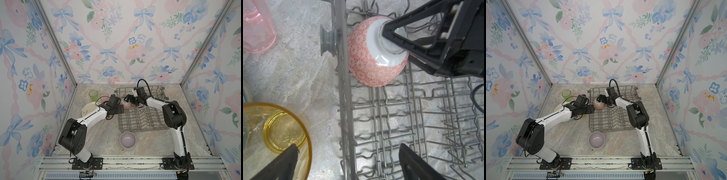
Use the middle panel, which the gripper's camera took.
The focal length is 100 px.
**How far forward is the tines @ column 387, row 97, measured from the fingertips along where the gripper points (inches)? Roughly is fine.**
About 5 inches.

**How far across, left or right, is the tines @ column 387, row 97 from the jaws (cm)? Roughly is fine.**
Roughly 8 centimetres right.

